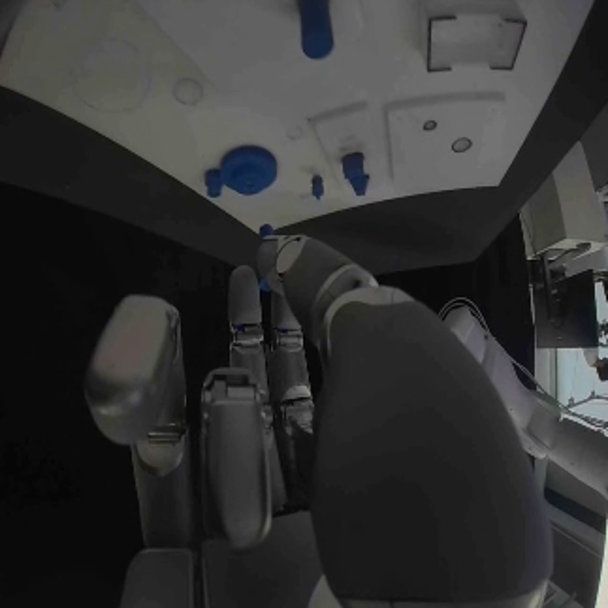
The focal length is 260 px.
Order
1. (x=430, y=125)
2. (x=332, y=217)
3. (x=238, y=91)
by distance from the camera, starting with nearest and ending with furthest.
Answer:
1. (x=238, y=91)
2. (x=430, y=125)
3. (x=332, y=217)

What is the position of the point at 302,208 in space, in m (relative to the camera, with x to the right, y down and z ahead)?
(-0.004, -0.109, 0.355)

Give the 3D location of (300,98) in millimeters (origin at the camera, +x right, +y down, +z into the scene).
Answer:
(-6, -134, 185)

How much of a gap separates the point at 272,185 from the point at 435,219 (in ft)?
0.954

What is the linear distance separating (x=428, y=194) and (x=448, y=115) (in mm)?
153

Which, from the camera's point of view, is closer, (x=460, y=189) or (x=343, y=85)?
(x=343, y=85)

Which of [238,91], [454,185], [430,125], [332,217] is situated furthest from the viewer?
[332,217]

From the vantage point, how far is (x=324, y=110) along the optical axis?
0.201m

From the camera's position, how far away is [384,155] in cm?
25.6

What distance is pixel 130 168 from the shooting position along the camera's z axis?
222mm

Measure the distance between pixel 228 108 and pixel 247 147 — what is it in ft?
0.167

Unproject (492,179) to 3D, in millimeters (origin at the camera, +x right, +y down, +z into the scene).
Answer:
(255, -152, 283)

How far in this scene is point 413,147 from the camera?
239 millimetres

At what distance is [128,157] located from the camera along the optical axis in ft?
0.679

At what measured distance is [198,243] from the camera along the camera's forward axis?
1.362ft

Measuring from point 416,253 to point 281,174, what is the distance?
0.414m

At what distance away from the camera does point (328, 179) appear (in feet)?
0.974

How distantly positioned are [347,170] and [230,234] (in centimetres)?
22.5

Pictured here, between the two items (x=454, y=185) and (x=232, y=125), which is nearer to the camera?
(x=232, y=125)

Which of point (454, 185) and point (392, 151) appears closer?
point (392, 151)

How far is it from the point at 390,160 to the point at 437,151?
5.3 centimetres

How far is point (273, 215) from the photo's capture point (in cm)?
36.9

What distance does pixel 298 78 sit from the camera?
6.51 inches
